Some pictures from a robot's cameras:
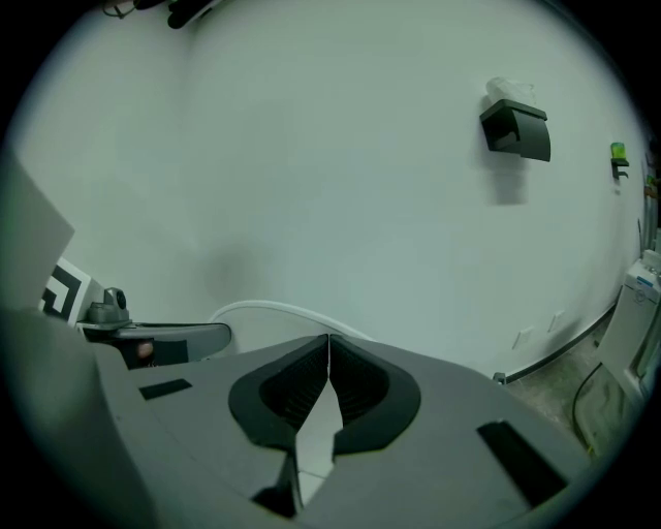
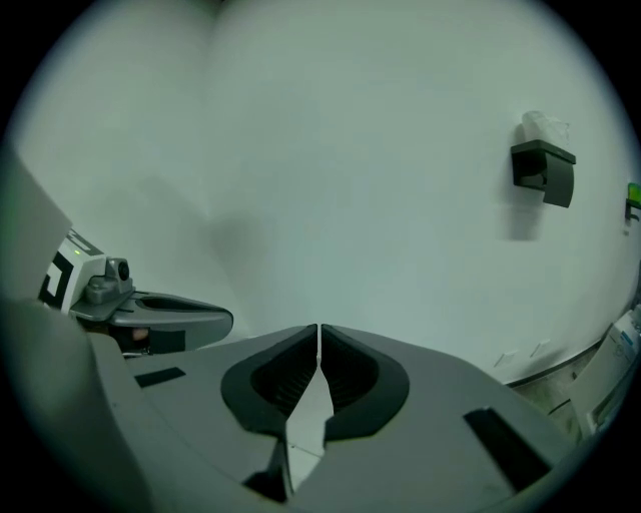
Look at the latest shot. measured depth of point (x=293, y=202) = 0.421 metres
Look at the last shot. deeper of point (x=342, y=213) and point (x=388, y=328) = point (x=388, y=328)
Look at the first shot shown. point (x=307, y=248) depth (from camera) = 0.382 metres
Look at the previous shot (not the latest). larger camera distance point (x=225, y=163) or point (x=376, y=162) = point (x=225, y=163)
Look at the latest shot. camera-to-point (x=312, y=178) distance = 0.381 metres
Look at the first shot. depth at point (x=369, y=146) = 0.321 metres
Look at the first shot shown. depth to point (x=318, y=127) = 0.328 metres
